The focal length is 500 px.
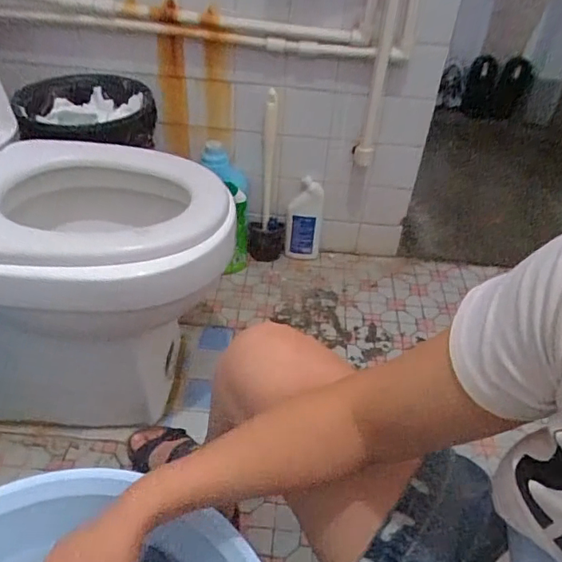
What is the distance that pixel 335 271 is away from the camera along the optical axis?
1320 millimetres

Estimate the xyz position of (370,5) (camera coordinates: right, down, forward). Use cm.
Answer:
(19.0, -58.8, 106.2)

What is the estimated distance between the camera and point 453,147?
8.274ft

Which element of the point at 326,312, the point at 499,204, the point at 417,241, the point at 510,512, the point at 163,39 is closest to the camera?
the point at 510,512

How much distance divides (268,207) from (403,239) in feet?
1.310

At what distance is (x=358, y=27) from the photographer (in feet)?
3.491

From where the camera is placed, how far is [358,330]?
1146 mm

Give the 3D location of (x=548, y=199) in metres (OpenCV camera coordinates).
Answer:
(0.909, -0.275, 1.689)

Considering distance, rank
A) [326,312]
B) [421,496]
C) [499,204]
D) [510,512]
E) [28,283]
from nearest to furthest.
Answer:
[510,512] → [421,496] → [28,283] → [326,312] → [499,204]

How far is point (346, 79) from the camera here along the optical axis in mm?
1080

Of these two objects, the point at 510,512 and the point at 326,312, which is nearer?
the point at 510,512

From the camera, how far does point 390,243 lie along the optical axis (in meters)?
1.360

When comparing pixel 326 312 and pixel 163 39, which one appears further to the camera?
pixel 326 312

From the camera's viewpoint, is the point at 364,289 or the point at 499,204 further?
the point at 499,204

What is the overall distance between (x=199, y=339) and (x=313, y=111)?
56.8cm

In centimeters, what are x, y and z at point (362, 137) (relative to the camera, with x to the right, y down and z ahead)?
(18.8, -33.3, 115.7)

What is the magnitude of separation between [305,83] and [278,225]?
14.66 inches

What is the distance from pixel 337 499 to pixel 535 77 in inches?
104.74

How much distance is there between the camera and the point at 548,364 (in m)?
0.269

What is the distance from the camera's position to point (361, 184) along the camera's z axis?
123.3cm

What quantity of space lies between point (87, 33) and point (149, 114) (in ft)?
0.995

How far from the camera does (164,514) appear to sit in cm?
40.4

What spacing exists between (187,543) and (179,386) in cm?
50.4
